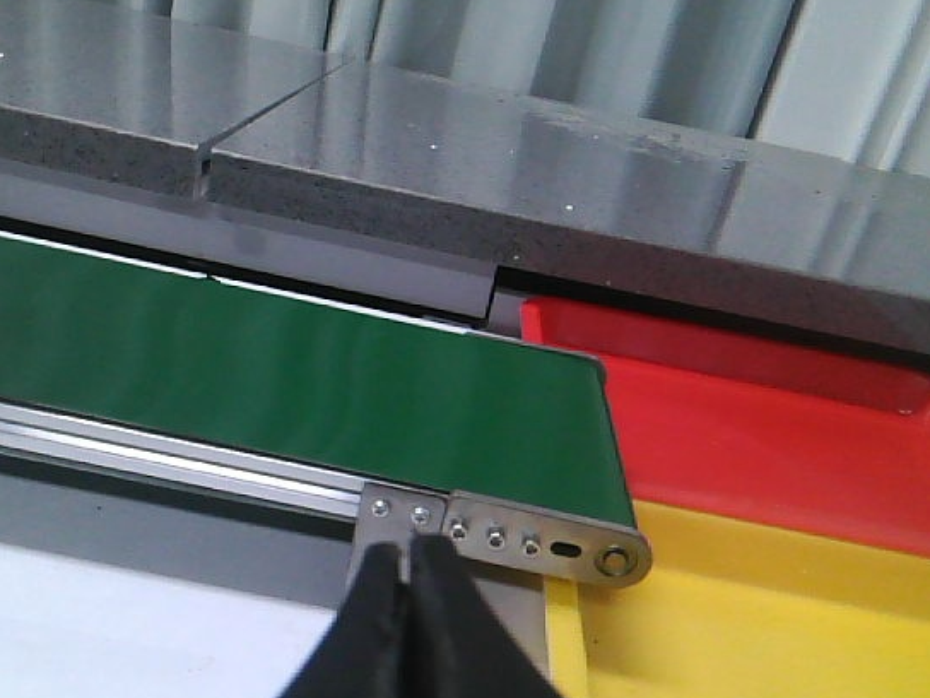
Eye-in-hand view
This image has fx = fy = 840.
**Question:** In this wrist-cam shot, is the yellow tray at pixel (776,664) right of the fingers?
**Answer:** Yep

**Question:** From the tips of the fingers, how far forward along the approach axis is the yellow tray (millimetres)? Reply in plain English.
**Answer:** About 205 mm along the axis.

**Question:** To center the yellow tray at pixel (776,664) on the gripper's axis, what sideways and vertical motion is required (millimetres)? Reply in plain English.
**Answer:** Go 159 mm to the right and 176 mm down.

